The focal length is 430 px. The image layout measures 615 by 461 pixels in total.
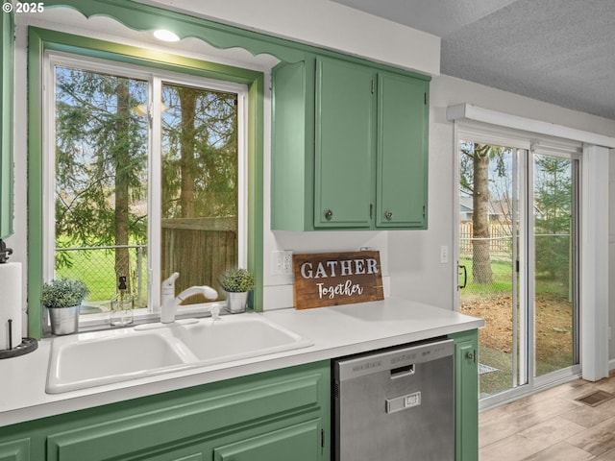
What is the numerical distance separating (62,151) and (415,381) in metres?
1.82

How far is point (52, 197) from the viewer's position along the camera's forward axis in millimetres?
1818

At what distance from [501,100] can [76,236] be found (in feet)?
9.99

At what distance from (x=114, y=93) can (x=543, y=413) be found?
11.5 feet

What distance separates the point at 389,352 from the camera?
1.76 metres

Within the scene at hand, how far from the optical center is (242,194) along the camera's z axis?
7.41ft

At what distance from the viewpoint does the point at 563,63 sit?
106 inches

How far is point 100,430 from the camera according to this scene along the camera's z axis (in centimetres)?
123

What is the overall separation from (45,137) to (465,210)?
2.63 m

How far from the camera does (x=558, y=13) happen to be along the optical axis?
2.03m

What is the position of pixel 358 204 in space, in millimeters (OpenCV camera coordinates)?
(256, -132, 2119)

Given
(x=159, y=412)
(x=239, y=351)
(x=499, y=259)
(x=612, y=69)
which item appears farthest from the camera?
(x=499, y=259)

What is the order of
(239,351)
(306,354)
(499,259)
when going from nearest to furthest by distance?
(306,354), (239,351), (499,259)

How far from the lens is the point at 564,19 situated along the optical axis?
2092 mm

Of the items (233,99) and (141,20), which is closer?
(141,20)

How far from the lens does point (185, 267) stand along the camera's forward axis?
7.04 feet

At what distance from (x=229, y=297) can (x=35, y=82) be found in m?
1.23

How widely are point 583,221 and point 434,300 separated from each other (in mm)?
1954

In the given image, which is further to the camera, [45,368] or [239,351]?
[239,351]

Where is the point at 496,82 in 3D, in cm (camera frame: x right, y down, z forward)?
(136, -107, 307)

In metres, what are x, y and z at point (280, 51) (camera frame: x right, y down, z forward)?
(-0.12, -0.81, 1.91)

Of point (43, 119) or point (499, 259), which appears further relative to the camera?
point (499, 259)

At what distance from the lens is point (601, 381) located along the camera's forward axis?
149 inches
